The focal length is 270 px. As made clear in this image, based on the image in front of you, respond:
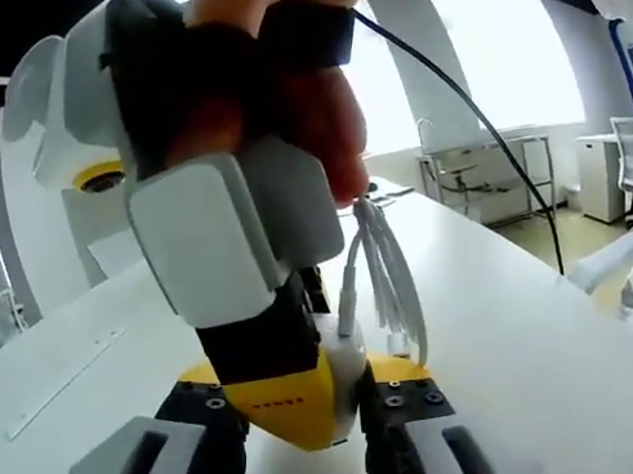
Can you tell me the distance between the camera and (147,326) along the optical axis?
0.34 metres

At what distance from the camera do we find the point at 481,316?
19.1cm

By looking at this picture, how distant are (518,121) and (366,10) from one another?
171.5 cm

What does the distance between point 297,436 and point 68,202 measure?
3531 millimetres

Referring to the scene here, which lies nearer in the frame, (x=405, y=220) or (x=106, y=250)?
(x=405, y=220)

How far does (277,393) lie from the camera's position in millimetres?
65

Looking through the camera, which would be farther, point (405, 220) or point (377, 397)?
point (405, 220)

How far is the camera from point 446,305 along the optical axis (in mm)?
224

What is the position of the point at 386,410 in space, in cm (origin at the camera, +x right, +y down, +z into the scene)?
(2.1, 5.0, 6.6)

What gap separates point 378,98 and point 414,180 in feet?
2.48

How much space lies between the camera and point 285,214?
0.200 ft

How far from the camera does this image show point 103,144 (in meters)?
0.06

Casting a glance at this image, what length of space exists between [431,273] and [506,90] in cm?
264.7

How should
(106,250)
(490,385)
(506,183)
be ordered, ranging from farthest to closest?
(506,183) → (106,250) → (490,385)

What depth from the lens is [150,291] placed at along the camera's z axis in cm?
53.0

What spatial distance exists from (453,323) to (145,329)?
405mm

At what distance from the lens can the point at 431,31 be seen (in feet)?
5.68

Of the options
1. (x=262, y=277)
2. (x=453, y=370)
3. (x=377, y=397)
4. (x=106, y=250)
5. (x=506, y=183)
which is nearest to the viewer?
(x=262, y=277)

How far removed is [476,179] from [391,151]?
789 mm

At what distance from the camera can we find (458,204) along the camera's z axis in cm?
206.7

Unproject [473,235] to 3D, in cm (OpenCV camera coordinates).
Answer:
(23.0, -0.2, 35.0)

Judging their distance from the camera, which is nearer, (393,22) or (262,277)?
(262,277)

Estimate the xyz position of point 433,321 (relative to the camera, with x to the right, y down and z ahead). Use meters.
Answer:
(0.101, 0.072, 0.210)
